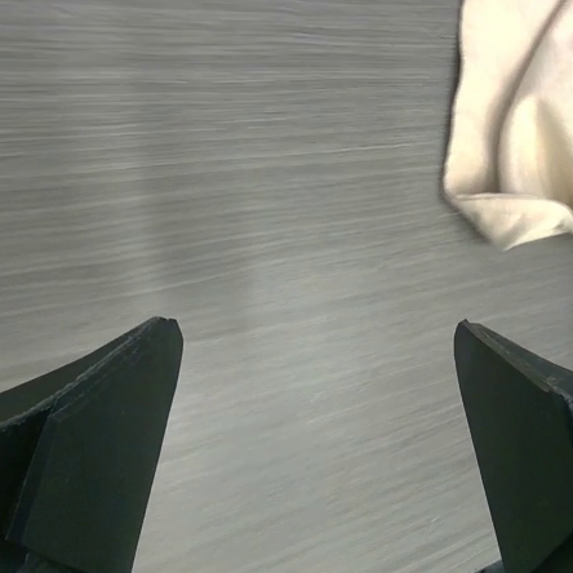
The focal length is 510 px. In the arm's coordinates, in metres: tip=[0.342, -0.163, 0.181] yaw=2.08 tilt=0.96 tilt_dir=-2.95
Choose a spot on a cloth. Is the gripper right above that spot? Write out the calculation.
Cloth: at (565, 109)
Spot straight below the gripper: (207, 308)
Gap right in the picture ~ 0.242 m
Gap up in the picture ~ 0.138 m
Picture right, in the arm's axes = (cos(yaw), sin(yaw)) = (cos(2.08), sin(2.08)) = (-0.487, 0.873)
Picture up, in the arm's axes = (-sin(yaw), cos(yaw)) = (-0.873, -0.487)
Move = gap right * picture right + gap up * picture up = 0.242 * (-0.487, 0.873) + 0.138 * (-0.873, -0.487) = (-0.238, 0.144) m
Goal = tip + move = (0.342, -0.163) + (-0.238, 0.144) = (0.104, -0.019) m
Distance to move = sqrt((-0.238)**2 + 0.144**2) = 0.278 m
Lined up (within 0.02 m)? 0.278 >= 0.02, so no
